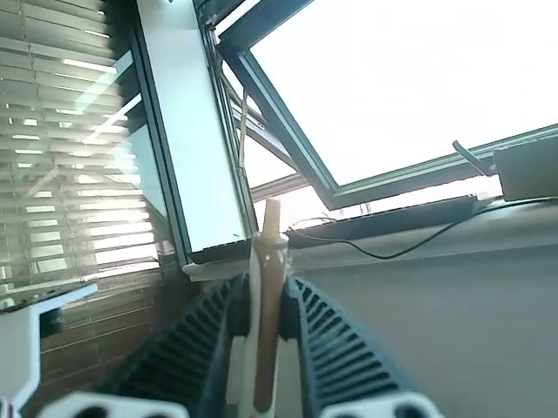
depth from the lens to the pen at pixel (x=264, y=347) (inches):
4.8
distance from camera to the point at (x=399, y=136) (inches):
31.3
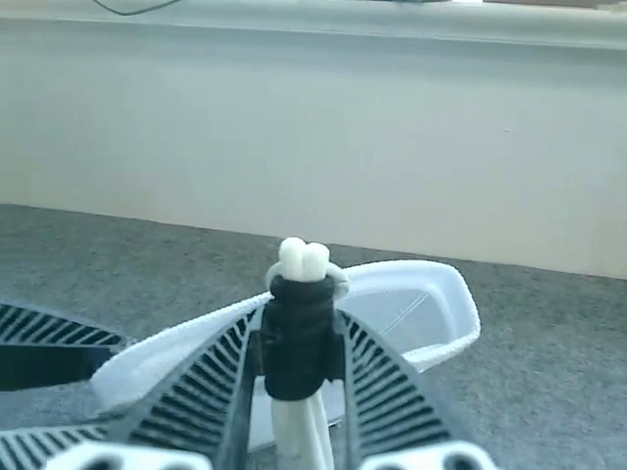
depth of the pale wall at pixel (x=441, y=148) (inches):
18.8
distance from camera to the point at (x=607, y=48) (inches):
15.4
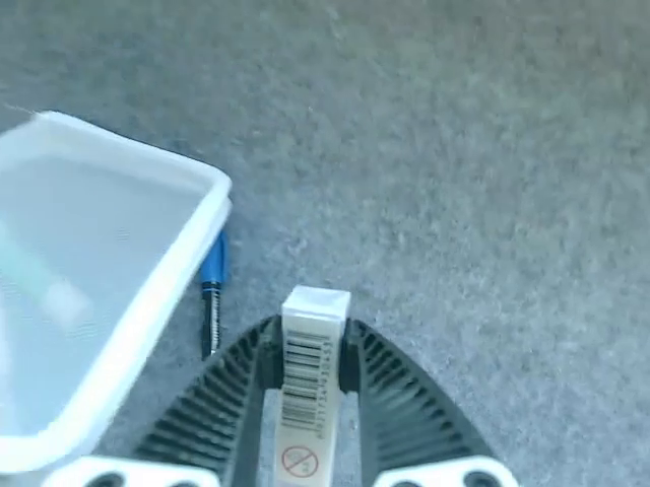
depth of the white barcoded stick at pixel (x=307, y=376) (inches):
4.8
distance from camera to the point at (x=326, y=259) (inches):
11.5
